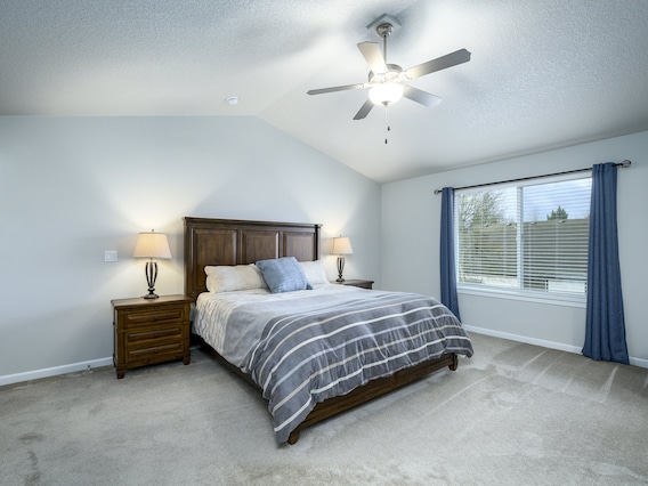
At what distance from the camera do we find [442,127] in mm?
4136

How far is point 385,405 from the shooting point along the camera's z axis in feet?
8.94

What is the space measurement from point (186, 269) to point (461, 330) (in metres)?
3.08

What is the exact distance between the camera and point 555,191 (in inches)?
172

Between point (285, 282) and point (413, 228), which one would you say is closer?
point (285, 282)

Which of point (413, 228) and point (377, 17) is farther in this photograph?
point (413, 228)

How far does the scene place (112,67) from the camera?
253 centimetres

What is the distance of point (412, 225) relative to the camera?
5.76 m

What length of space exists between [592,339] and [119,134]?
18.6 feet

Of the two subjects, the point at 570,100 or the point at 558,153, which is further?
the point at 558,153

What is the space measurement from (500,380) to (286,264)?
99.4 inches

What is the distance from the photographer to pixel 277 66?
3112 millimetres

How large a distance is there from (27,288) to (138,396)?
1.55 m

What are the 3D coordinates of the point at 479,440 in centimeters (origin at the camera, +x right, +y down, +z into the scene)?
(101, 128, 226)

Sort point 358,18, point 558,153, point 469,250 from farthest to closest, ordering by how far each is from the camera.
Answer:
point 469,250 → point 558,153 → point 358,18

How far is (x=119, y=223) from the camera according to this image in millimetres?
3604

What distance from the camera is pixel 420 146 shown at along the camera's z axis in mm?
4683

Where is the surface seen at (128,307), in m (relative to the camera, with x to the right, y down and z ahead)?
(-1.85, 0.61, 3.14)

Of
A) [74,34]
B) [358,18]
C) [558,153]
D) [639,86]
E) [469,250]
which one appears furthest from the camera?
[469,250]

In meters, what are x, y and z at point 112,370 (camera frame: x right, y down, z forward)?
(-2.16, 1.30, 3.39)

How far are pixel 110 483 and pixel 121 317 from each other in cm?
167

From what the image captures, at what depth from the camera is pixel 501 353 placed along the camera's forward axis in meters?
4.08

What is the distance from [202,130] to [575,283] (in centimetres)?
487
